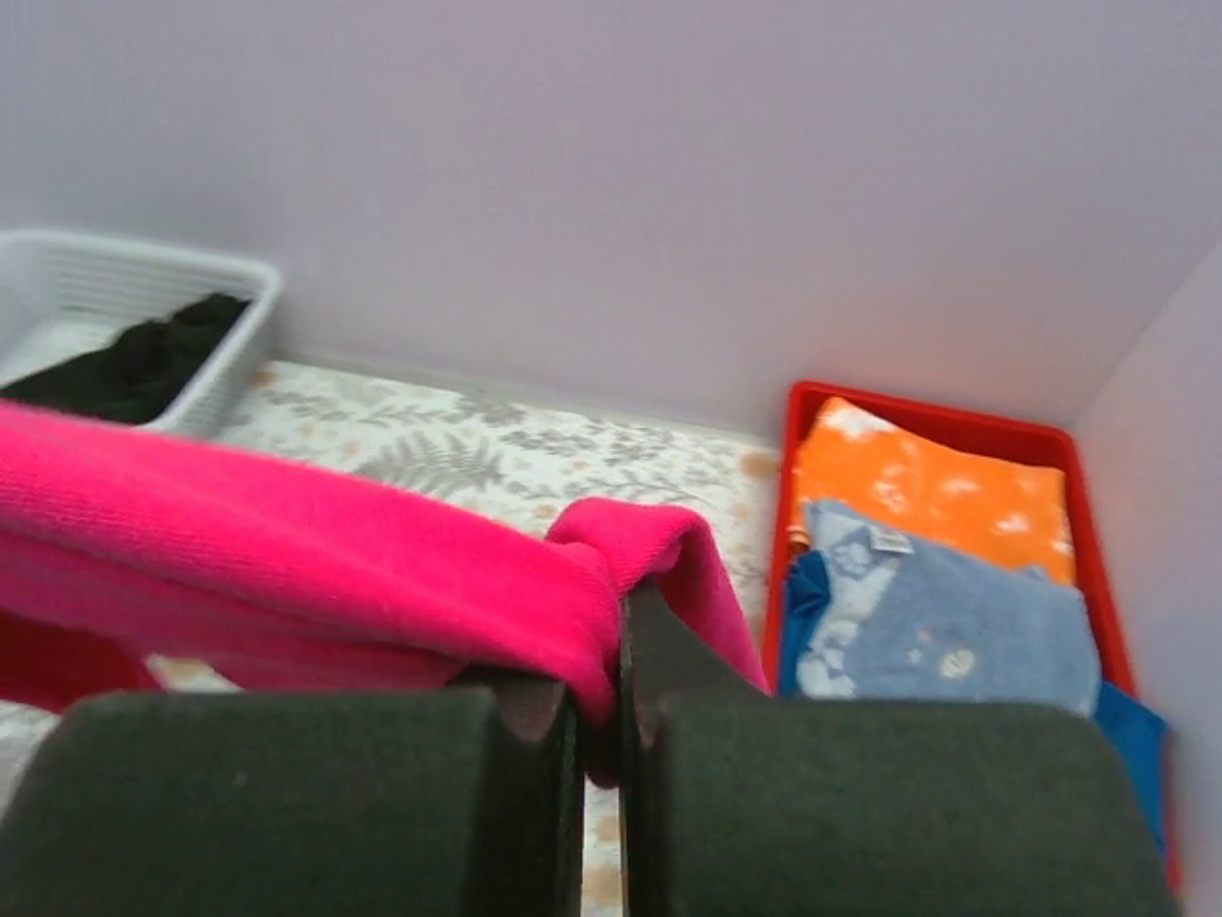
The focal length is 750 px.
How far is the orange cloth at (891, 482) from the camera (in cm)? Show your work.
True span: about 25.3 cm
Opposite edges: (795, 469), (1062, 506)
Span in pixels = sqrt((1062 - 795)^2 + (506 - 469)^2) = 270 px
Distance from the camera = focal length * true span / span in pixels = 750 * 25.3 / 270 = 70.3 cm
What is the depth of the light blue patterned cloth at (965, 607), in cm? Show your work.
True span: about 21.5 cm
Opposite edges: (831, 599), (1084, 615)
Span in pixels = sqrt((1084 - 831)^2 + (615 - 599)^2) = 254 px
Distance from the camera = focal length * true span / span in pixels = 750 * 21.5 / 254 = 63.5 cm
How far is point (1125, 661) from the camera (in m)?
0.598
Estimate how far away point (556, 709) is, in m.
0.073
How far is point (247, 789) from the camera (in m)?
0.031
